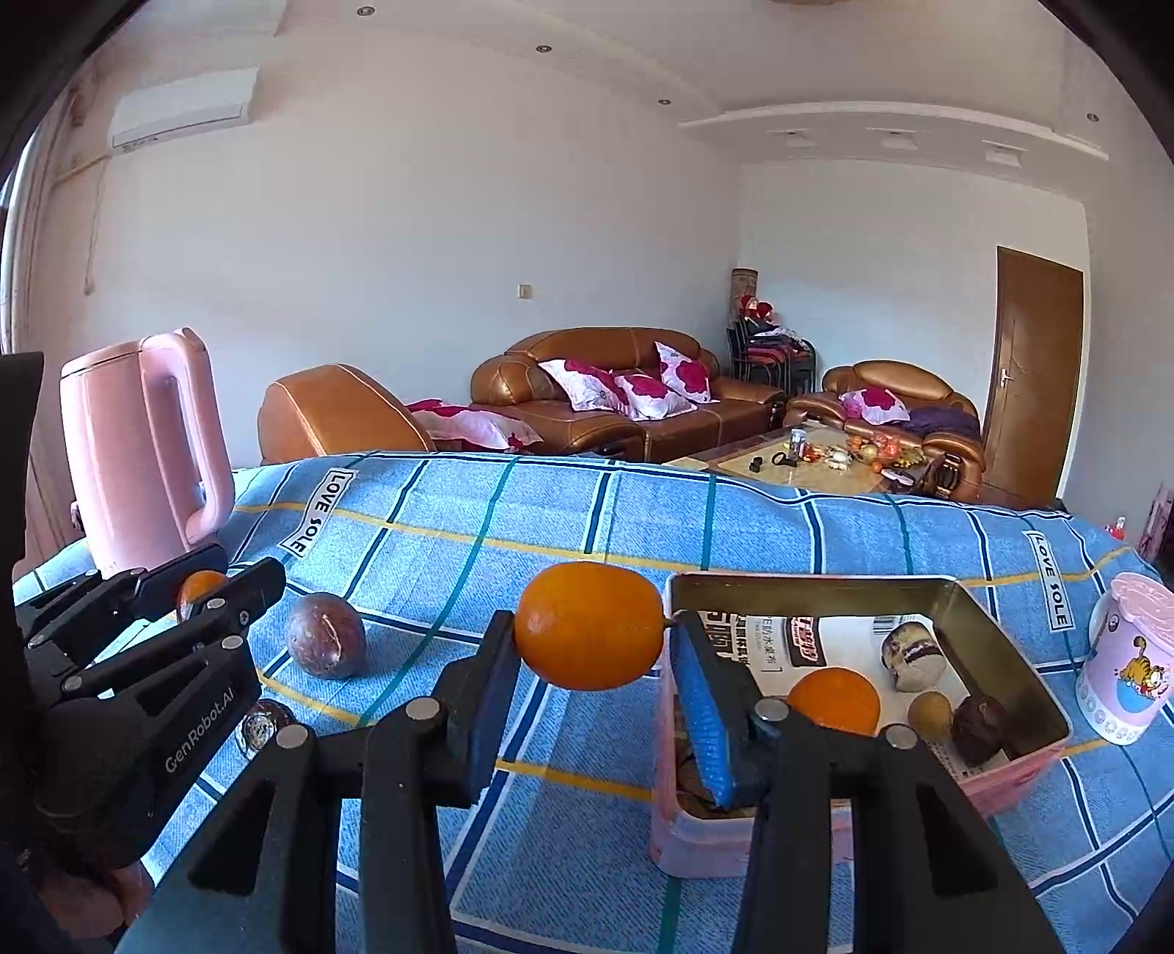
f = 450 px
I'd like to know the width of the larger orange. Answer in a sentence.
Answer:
The larger orange has a width of 3.7cm.
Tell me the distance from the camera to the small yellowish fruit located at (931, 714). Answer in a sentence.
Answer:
Relative to the camera, the small yellowish fruit located at (931, 714) sits at a depth of 15.7cm.
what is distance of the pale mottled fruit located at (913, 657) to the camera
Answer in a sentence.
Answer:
The pale mottled fruit located at (913, 657) has a depth from the camera of 18.5cm.
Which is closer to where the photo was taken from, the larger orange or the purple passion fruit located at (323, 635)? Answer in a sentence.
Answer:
Of the two, the larger orange and the purple passion fruit located at (323, 635), the one nearest the camera is the larger orange.
